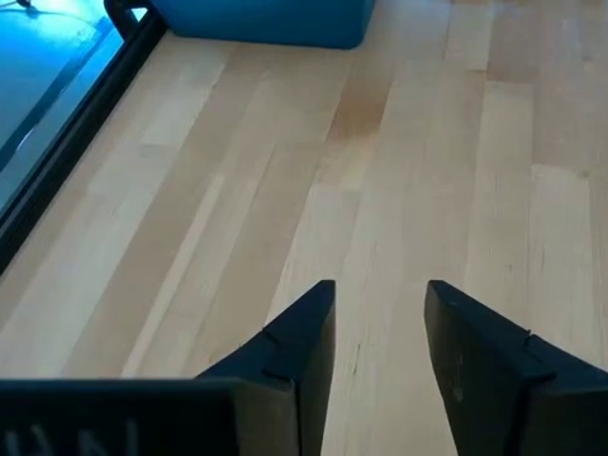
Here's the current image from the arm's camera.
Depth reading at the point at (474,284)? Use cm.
30.2cm.

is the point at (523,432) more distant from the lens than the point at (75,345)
No.

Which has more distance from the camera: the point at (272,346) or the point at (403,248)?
The point at (403,248).

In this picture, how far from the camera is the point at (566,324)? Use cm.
27.5cm.

